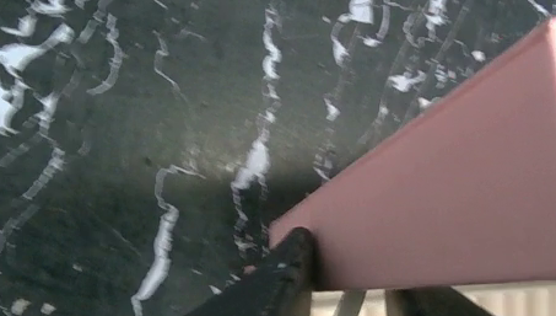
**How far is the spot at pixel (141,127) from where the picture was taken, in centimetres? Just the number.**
27.8

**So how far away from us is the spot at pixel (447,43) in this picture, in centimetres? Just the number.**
31.5

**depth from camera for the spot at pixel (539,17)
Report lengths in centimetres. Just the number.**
32.9

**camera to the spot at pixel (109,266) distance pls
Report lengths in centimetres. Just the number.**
27.1

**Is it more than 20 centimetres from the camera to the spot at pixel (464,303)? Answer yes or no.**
no

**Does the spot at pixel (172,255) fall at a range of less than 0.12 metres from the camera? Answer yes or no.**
no

